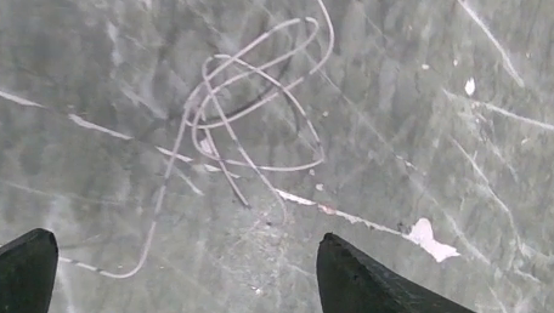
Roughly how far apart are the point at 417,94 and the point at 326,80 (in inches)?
1.99

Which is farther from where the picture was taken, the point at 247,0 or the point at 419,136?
the point at 419,136

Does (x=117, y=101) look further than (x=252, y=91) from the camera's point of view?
No

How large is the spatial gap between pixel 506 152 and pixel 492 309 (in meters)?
0.089

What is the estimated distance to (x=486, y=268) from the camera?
305 millimetres

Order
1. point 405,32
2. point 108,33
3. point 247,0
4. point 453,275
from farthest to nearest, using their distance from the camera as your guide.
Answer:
point 453,275 → point 405,32 → point 247,0 → point 108,33

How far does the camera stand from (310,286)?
10.56 inches

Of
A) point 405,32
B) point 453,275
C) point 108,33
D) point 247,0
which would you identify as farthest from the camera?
point 453,275

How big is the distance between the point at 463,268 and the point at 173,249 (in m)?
0.161

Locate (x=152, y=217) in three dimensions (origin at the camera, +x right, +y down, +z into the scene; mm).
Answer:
(-58, 28, 237)

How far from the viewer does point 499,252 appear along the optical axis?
0.306m

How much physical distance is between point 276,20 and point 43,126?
116mm

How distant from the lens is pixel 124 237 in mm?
233

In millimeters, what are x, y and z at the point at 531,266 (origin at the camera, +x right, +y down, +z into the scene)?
(142, 63, 315)

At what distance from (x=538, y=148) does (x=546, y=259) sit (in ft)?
0.211

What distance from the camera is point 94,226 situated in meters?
0.228

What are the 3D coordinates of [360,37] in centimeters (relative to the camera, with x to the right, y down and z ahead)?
(3.9, -5.8, 26.4)

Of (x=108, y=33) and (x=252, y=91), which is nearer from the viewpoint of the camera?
(x=108, y=33)

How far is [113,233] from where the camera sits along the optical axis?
0.231 m

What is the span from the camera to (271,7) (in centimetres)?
24.7

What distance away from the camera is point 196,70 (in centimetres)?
23.7

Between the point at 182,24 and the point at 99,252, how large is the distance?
0.361 ft

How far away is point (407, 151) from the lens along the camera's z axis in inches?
11.01
